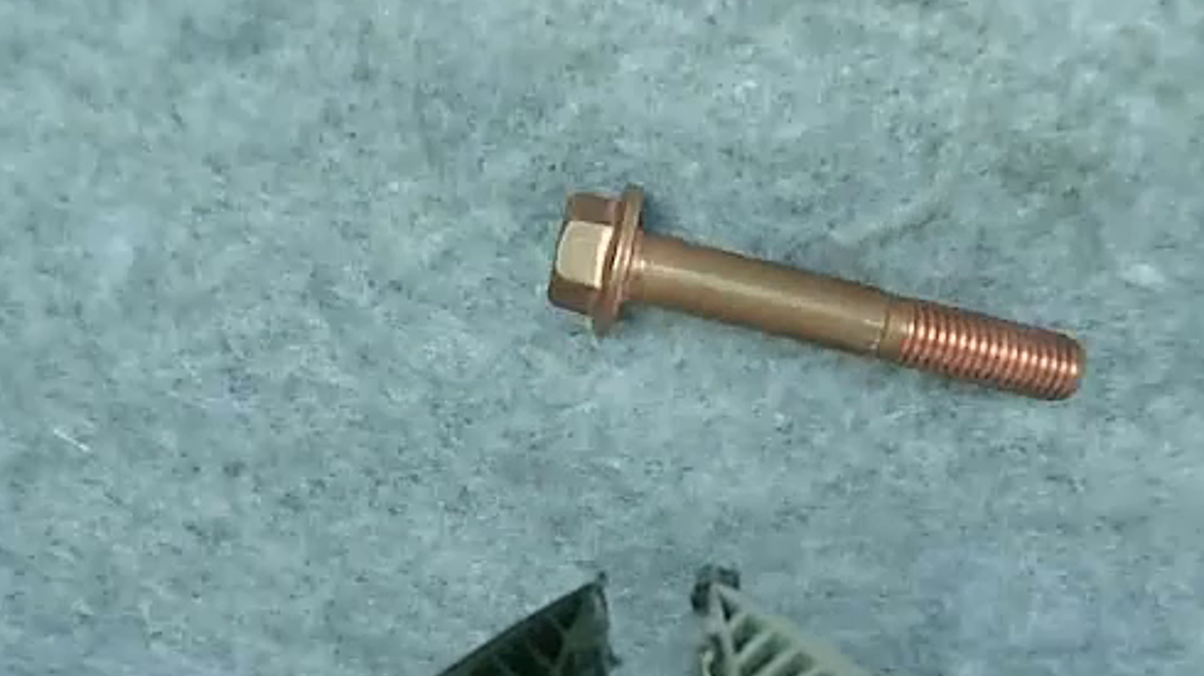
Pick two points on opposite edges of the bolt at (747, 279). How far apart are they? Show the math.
Actual span ≈ 6.6 cm
Edges: (556, 250), (1008, 319)
Span in the image = √((1008 − 556)² + (319 − 250)²) = 457 px
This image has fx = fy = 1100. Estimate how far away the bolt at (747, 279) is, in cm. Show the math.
Depth = focal length × actual span / span in the image = 1100 × 6.6 / 457 = 15.9 cm
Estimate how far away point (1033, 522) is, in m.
0.180
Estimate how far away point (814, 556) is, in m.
0.188
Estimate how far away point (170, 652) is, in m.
0.217
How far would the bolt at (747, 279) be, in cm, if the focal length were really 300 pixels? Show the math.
Depth = focal length × actual span / span in the image = 300 × 6.6 / 457 = 4.3 cm
